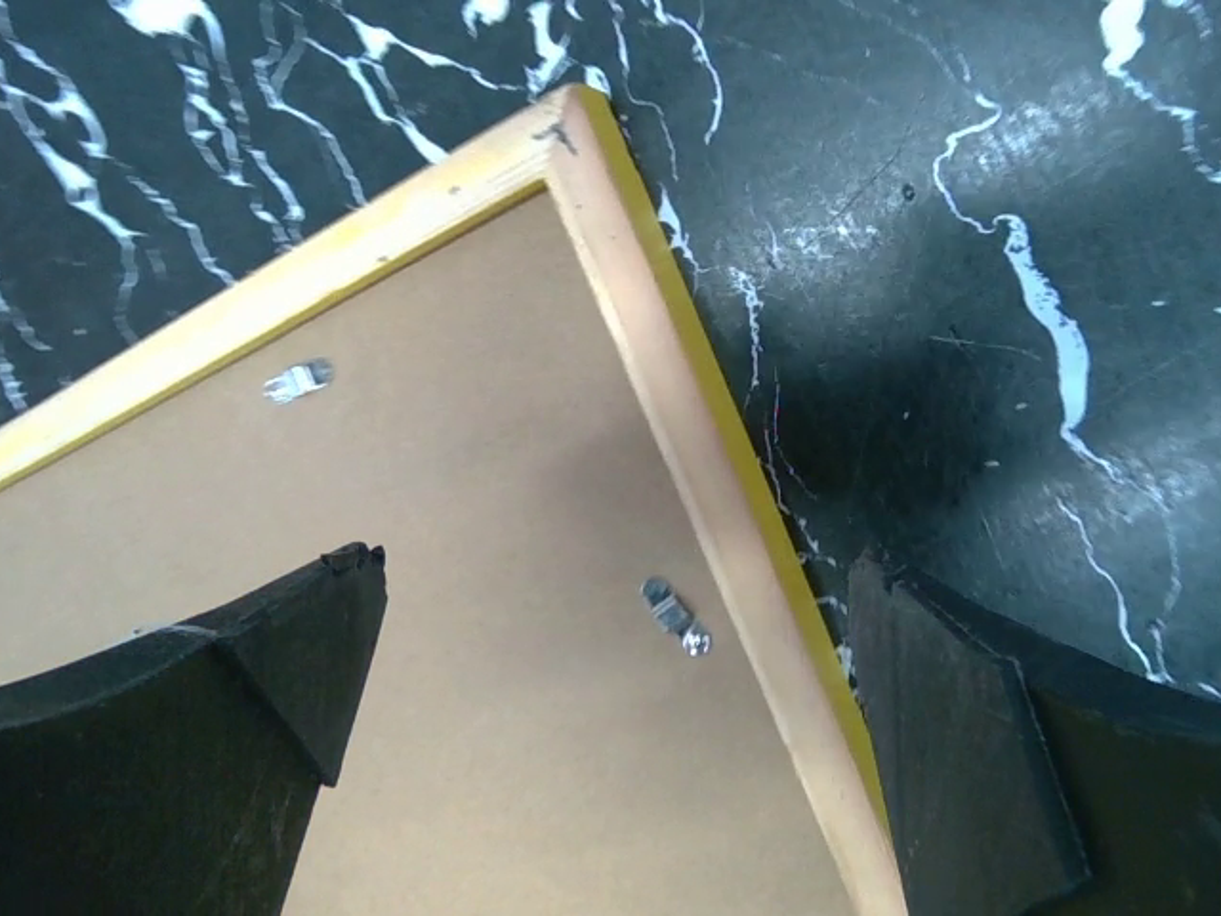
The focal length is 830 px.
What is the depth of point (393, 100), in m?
0.211
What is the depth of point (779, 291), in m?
0.193
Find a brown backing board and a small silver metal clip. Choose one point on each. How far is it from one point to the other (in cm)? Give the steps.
Brown backing board: at (569, 781), depth ~ 24.2 cm
Small silver metal clip: at (670, 611), depth ~ 21.5 cm
Gap across the image ~ 6.2 cm
Depth gap = 24.2 - 21.5 = 2.7 cm
Straight-line distance = sqrt(gap across the image**2 + depth gap**2) = sqrt(6.2**2 + 2.7**2) = 6.8 cm
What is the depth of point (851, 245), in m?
0.185
